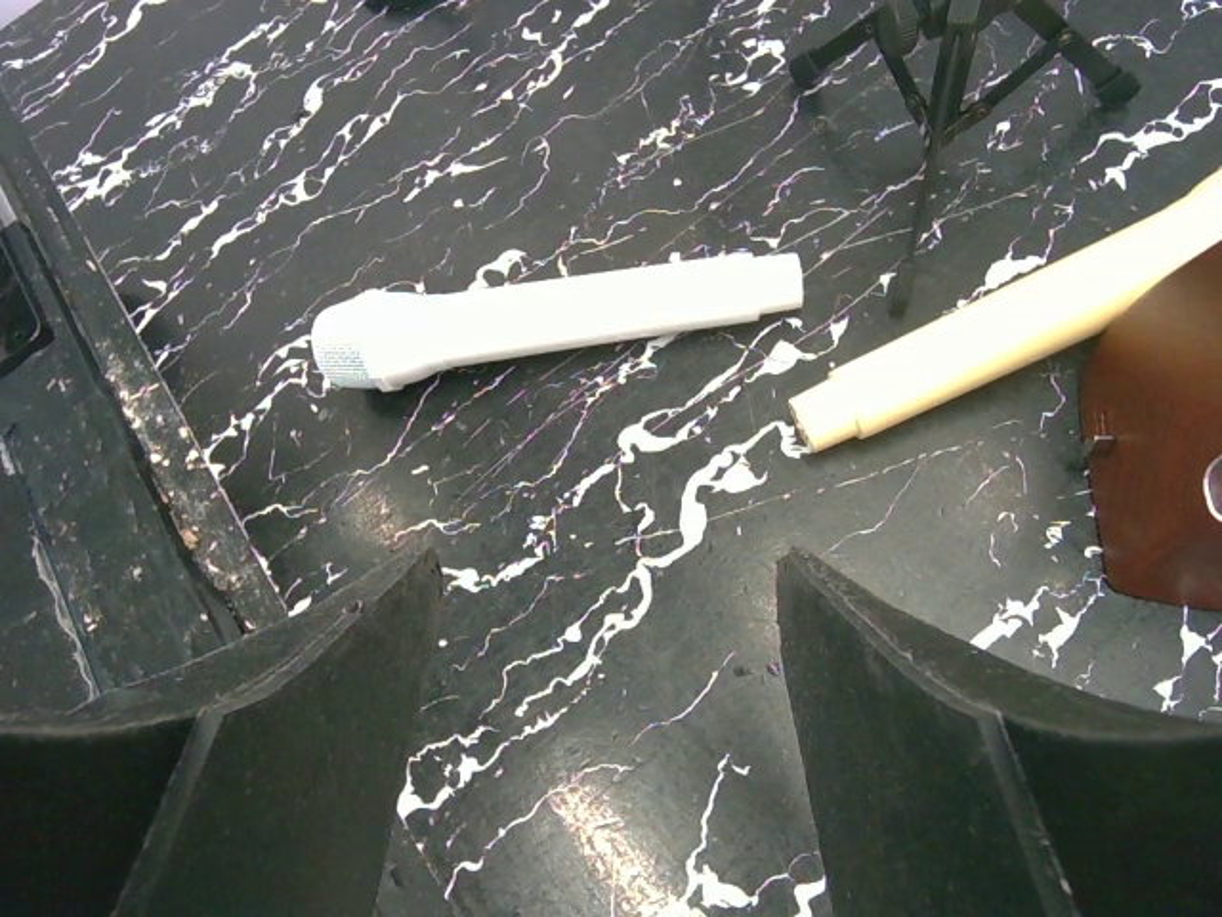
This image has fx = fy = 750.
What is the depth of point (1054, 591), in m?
0.284
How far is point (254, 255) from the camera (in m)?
0.450
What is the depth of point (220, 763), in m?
0.067
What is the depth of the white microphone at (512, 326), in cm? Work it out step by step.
Real span ≈ 23.0 cm
Edge pixels: (312, 347), (800, 298)
Span in pixels = sqrt((800 - 312)^2 + (347 - 298)^2) = 490 px
Depth = focal length * real span / span in pixels = 750 * 23.0 / 490 = 35.2 cm
